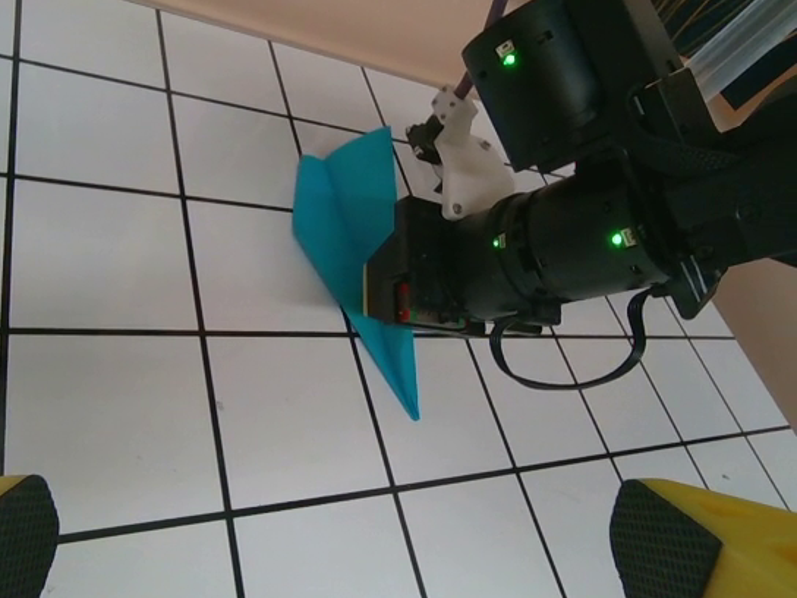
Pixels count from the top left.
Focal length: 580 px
Distance from the end of the fingers to the teal paper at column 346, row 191, please. Answer in inches. No need to be exact. Just the number. 14
